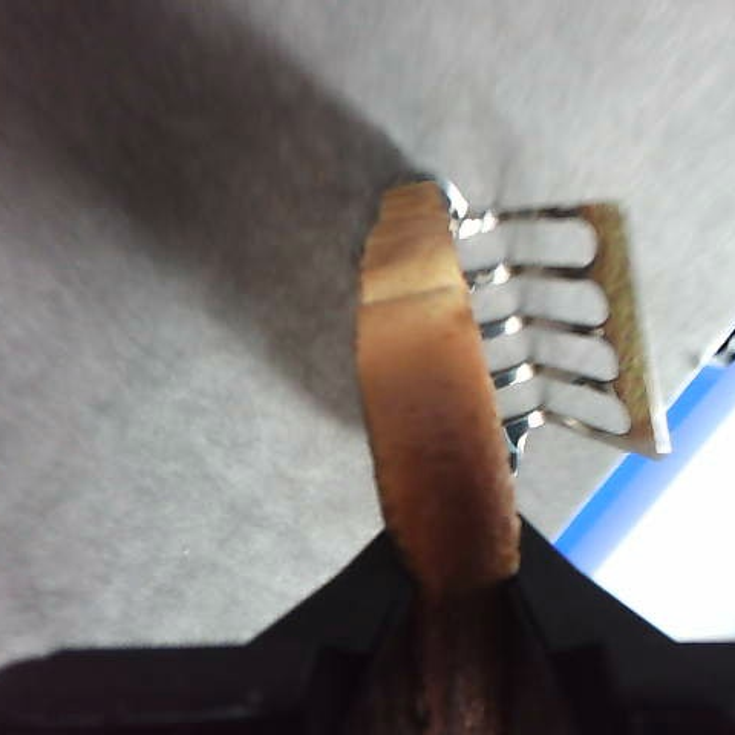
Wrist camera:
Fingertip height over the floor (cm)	11.9
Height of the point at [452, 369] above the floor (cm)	14.5
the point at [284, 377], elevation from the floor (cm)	0.0
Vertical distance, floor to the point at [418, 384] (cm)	14.4
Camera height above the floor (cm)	22.5
